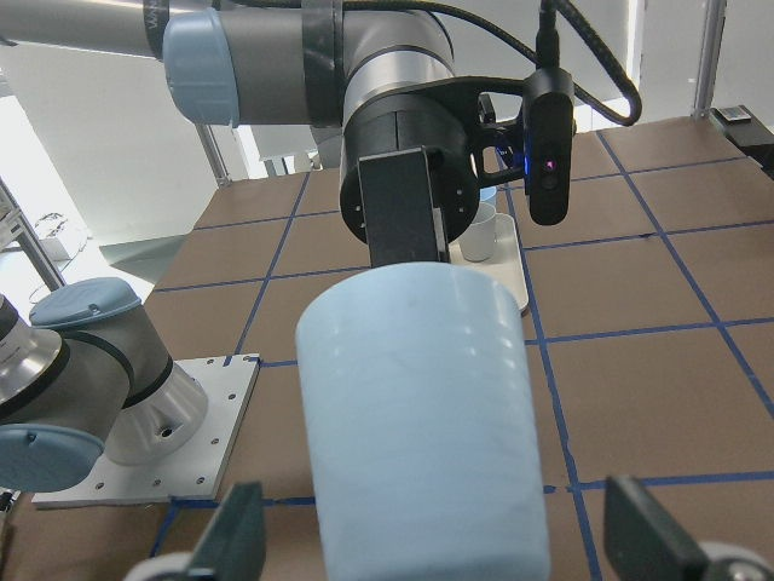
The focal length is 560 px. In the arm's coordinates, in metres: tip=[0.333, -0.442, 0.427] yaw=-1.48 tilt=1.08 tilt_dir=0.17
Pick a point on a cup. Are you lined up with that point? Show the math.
Cup: pixel (417, 410)
Going straight down, the gripper lands: below the image
Offset right in the image: about 0.000 m
Offset up in the image: about 0.005 m
Image right, in the arm's axes = (cos(yaw), sin(yaw)) = (cos(-1.48), sin(-1.48)) = (0.091, -0.996)
Image up, in the arm's axes = (-sin(yaw), cos(yaw)) = (0.996, 0.091)
Move = offset right * image right + offset up * image up = 0.000 * (0.091, -0.996) + 0.005 * (0.996, 0.091) = (0.005, 0.000) m
New position = tip + move = (0.333, -0.442) + (0.005, 0.000) = (0.338, -0.442) m
Distance to move = sqrt(0.005^2 + 0.000^2) = 0.005 m
Lined up (within 0.02 m)? 0.005 < 0.02, so yes
